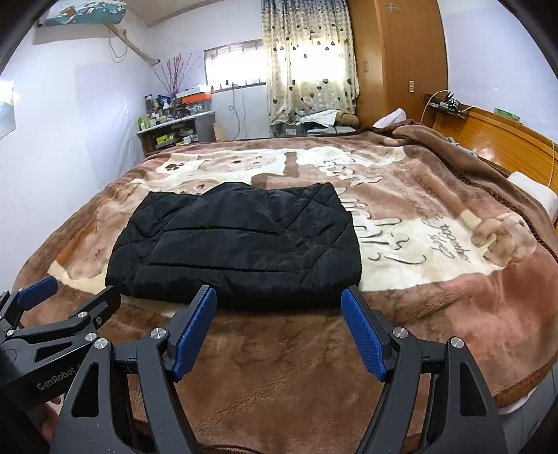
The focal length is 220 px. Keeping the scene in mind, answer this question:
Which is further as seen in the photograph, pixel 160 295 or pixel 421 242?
pixel 421 242

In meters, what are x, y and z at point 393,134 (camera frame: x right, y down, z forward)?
(0.645, -0.566, 1.001)

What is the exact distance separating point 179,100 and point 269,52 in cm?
105.0

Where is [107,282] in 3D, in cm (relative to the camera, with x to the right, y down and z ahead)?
(-38.8, 10.8, 36.5)

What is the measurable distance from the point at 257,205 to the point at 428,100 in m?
1.487

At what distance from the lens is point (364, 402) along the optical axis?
20.6cm

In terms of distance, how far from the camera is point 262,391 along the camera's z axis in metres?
0.240

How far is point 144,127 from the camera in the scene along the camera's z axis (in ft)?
5.682

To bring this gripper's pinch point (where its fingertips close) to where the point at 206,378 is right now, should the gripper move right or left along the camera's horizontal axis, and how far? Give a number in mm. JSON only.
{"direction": "left", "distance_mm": 109}

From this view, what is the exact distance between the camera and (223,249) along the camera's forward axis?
1.192ft

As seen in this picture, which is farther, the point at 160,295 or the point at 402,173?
the point at 402,173

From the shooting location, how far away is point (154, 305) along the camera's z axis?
371 millimetres

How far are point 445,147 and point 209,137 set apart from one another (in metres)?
2.004

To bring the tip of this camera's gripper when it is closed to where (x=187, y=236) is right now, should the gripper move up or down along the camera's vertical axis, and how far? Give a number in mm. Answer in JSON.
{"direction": "up", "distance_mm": 33}

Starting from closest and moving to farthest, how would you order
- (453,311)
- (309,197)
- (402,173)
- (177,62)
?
(453,311)
(309,197)
(402,173)
(177,62)

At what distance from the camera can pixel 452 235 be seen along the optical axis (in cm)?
45.0

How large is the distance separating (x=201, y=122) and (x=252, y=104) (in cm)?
56.8

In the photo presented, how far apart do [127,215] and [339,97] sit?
206.6 centimetres

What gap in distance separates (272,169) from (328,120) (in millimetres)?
1211

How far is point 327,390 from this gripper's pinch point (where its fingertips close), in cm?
21.6

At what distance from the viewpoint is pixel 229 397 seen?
229mm

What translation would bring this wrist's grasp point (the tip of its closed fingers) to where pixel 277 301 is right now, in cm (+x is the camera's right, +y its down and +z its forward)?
(-0.3, 7.3, 21.3)

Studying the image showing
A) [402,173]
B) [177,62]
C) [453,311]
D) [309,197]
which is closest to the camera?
[453,311]

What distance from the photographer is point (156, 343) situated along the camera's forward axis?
6.6 centimetres

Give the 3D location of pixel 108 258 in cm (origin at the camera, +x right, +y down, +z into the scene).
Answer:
(-50.5, 7.2, 48.8)

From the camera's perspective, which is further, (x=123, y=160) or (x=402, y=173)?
(x=123, y=160)

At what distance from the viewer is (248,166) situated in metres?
0.949
